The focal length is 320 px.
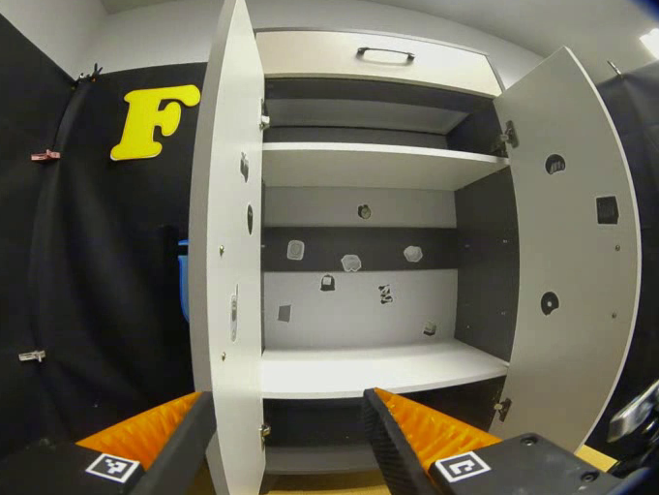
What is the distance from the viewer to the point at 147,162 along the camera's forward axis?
2.721 feet

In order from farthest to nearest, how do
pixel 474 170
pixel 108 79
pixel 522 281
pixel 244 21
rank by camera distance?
1. pixel 108 79
2. pixel 474 170
3. pixel 522 281
4. pixel 244 21

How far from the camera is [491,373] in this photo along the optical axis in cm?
48.2

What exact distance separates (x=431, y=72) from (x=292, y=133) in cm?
38.9

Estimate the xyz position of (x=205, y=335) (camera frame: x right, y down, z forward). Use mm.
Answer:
(-87, 72, 201)

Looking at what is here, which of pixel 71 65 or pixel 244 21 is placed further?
pixel 71 65

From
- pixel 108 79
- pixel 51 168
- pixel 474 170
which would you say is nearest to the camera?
pixel 474 170

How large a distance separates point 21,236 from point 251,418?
88.3 cm

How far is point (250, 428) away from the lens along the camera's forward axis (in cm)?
32.1

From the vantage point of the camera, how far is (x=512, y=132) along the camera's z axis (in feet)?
1.626

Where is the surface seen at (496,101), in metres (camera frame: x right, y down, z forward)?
(0.372, -0.347, 0.524)

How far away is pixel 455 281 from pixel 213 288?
69.6 centimetres

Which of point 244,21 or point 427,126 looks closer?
point 244,21

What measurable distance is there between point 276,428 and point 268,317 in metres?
0.302

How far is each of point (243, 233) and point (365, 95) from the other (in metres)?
0.450

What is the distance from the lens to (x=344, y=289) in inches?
28.79

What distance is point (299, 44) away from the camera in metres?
0.499

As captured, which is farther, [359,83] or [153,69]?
[153,69]

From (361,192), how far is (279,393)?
0.543 meters

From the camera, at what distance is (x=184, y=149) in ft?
2.808

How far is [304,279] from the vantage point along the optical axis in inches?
28.36

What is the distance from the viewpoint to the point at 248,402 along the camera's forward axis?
0.324 meters

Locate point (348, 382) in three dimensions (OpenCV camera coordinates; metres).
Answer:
(0.040, 0.261, 0.488)
